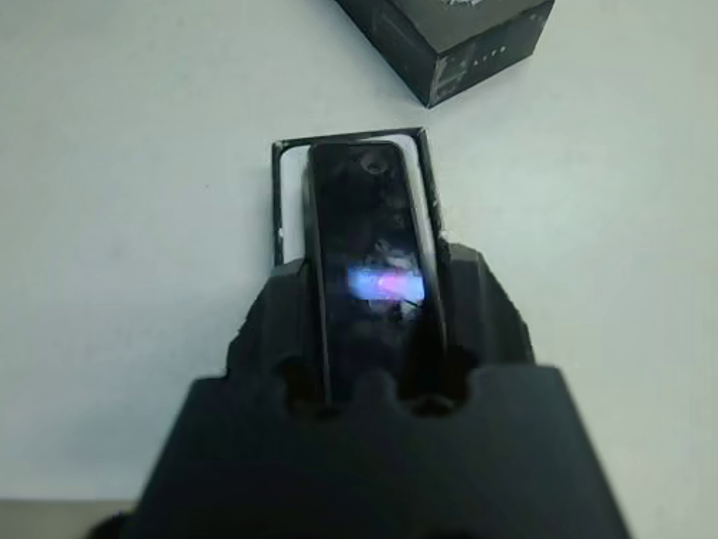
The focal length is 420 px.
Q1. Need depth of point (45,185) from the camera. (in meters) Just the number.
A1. 0.154

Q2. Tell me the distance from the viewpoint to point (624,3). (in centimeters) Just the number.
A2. 18.5

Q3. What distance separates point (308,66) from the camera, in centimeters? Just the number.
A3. 17.3

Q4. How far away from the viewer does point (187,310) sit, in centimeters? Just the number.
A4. 13.9

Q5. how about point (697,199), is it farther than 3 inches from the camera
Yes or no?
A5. Yes

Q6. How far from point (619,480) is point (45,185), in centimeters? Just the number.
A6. 20.9

